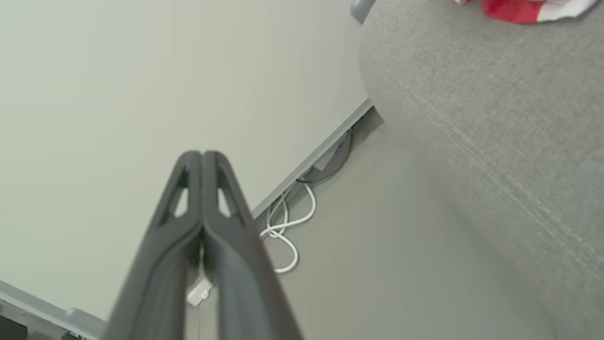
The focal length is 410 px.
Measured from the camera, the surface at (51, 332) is 177.6 cm away.
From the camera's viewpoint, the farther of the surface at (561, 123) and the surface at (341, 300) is the surface at (341, 300).
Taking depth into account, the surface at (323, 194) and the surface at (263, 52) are 33.5 cm apart.
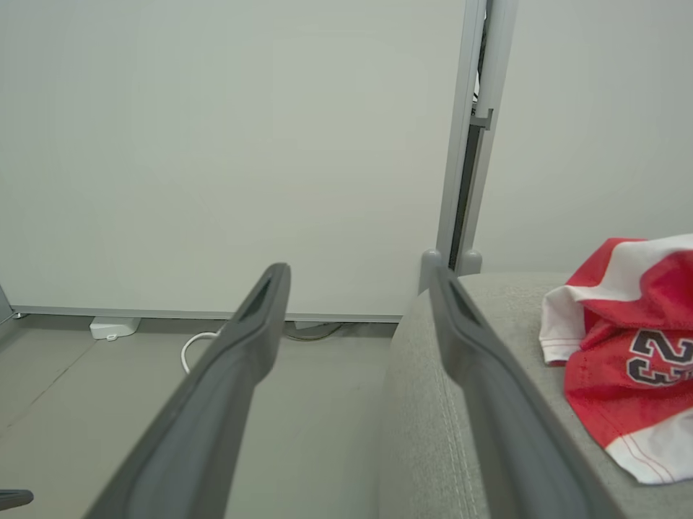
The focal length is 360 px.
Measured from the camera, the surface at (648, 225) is 62.8 cm away.
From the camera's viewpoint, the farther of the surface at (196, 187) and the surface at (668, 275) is the surface at (196, 187).
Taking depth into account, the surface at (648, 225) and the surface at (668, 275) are 59.8 cm apart.
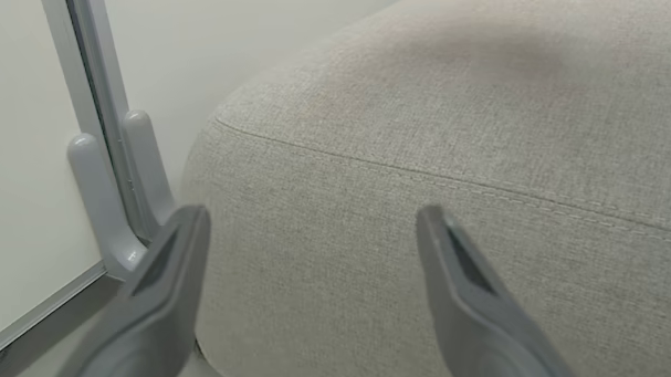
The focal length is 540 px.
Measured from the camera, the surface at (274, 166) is 34.2 cm away.
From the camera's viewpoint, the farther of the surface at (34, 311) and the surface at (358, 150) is the surface at (34, 311).
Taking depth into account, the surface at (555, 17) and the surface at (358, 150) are 20.7 cm apart.
